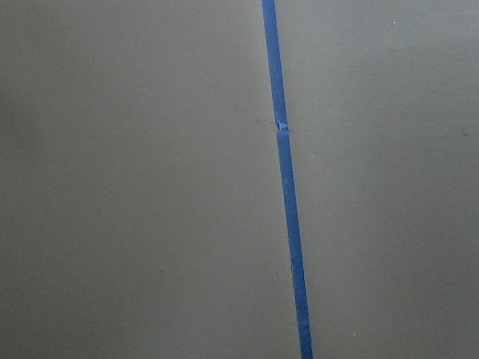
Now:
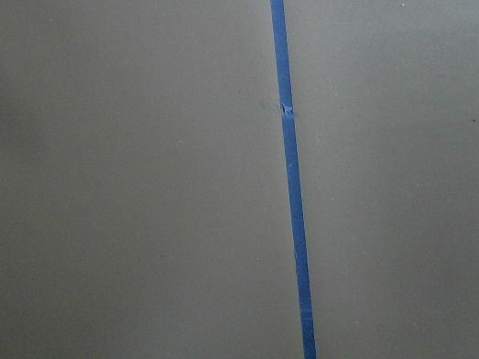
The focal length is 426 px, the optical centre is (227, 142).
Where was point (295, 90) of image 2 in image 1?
[289, 107]
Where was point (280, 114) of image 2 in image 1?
[275, 130]
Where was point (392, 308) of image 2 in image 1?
[388, 319]
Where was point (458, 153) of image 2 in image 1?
[450, 166]
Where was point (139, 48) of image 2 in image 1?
[136, 68]
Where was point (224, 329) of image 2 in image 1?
[223, 342]
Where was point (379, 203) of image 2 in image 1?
[374, 217]
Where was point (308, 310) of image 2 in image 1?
[305, 322]
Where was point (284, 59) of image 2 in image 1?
[278, 77]
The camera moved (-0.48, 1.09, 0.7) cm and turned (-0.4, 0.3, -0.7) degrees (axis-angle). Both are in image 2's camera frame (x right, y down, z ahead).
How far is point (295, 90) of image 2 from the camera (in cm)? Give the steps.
In image 1: (289, 107)
Lens distortion: small
Corrected for the turn = (289, 107) rotated by (0.4, -0.3, 0.7) degrees = (287, 105)
Shift in y = 105 - 90 = 15 px
Pixels from centre = 105 - 142 = -37 px
Depth = (focal length · move down - pixels from centre · move ahead) / shift = (426 · 1.09 - (-37) · 0.7) / 15 = (464.34 - (-25.9)) / 15 = 490.24 / 15 = 32.7 cm
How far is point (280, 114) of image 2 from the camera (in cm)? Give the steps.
In image 1: (275, 130)
Lens distortion: small
Corrected for the turn = (275, 130) rotated by (0.4, -0.3, 0.7) degrees = (273, 128)
Shift in y = 128 - 114 = 14 px
Pixels from centre = 128 - 142 = -14 px
Depth = (focal length · move down - pixels from centre · move ahead) / shift = (426 · 1.09 - (-14) · 0.7) / 14 = (464.34 - (-9.8)) / 14 = 474.14 / 14 = 33.9 cm
